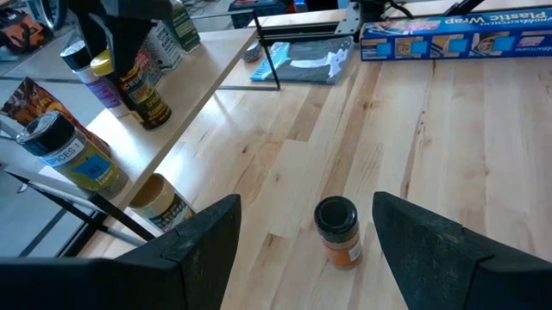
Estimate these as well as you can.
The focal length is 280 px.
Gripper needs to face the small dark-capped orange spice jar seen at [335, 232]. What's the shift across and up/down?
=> Right 0.047 m; down 0.110 m
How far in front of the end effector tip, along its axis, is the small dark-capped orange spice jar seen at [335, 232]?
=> 0.140 m
